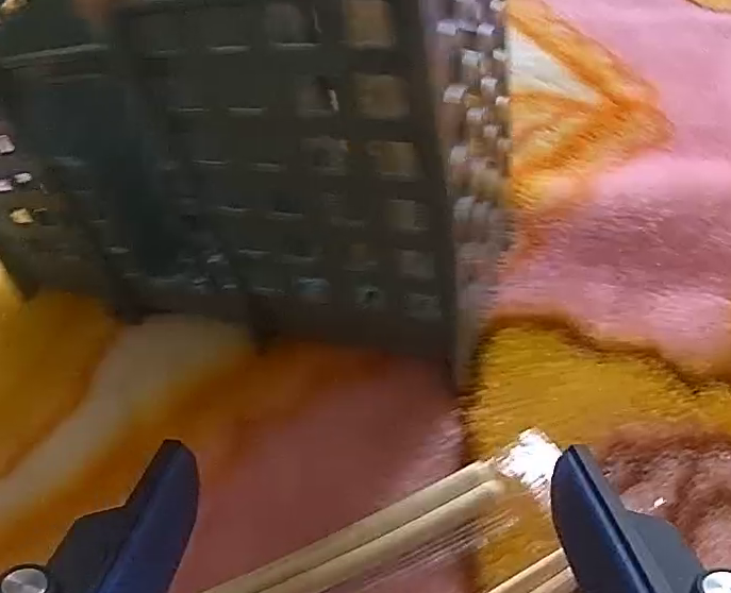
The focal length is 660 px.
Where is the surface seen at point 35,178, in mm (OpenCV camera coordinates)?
(-94, -34, 168)

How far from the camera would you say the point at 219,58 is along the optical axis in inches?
4.46

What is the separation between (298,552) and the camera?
14.2 centimetres

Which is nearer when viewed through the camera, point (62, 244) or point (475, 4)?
point (475, 4)

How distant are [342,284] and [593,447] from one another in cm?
7.2

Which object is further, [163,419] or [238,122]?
[163,419]

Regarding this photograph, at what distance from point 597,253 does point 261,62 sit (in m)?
0.115

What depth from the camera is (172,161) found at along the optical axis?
14.0cm

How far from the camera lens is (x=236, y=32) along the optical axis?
0.107 meters

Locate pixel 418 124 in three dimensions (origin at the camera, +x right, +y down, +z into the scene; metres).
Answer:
(0.009, -0.030, 0.110)

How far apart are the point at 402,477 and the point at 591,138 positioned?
0.140m

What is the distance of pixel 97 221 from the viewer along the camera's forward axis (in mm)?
174

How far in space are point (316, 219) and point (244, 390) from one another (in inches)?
2.33

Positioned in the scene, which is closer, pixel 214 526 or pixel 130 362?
pixel 214 526

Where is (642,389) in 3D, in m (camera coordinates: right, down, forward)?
(0.069, 0.023, 0.152)

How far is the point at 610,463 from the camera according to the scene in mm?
141

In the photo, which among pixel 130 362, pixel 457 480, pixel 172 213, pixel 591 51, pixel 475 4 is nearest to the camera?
pixel 475 4

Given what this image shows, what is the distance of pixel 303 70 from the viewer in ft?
0.362

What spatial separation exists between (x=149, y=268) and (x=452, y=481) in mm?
107

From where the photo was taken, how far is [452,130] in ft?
0.388

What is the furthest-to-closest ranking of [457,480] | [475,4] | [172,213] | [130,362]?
[130,362], [172,213], [457,480], [475,4]

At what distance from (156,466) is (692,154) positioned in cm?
19.3

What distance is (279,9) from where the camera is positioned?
3.98 inches
